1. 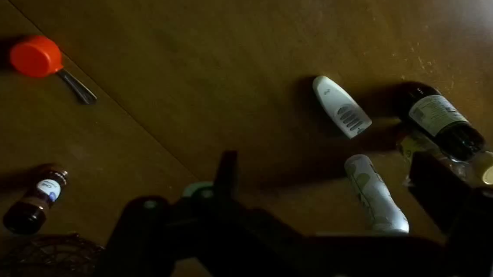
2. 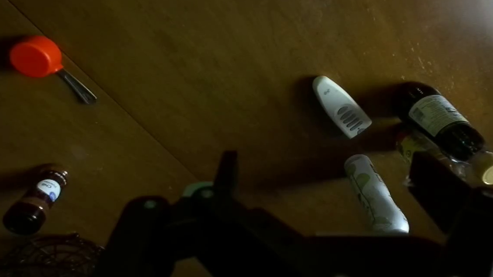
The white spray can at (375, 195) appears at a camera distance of 52.5 centimeters.
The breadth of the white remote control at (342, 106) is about 4.8 centimeters.
